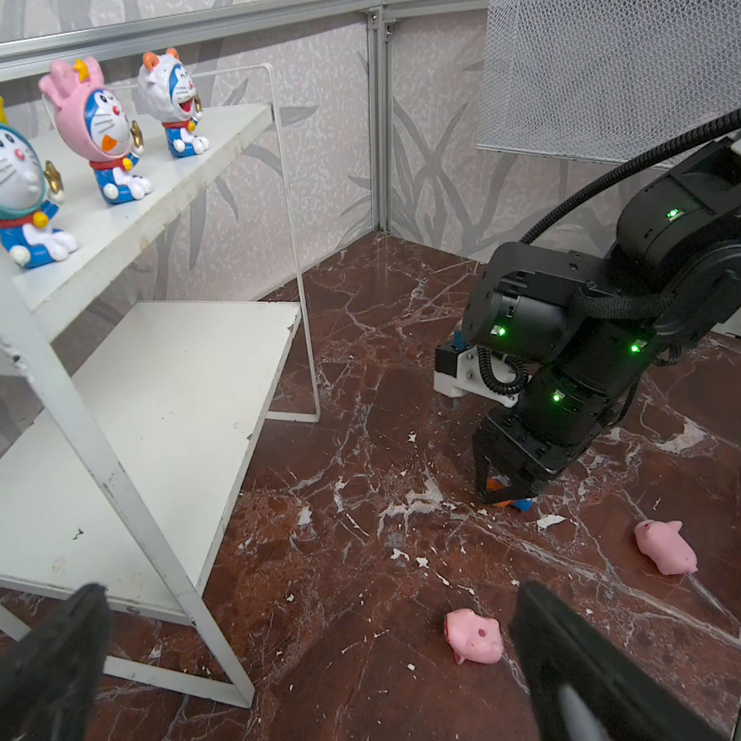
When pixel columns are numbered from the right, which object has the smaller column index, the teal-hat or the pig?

The pig

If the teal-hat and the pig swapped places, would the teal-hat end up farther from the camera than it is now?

Yes

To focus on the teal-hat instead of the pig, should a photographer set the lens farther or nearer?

Nearer

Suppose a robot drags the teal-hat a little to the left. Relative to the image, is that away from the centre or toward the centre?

Away from the centre

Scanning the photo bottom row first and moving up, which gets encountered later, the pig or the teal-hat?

The teal-hat

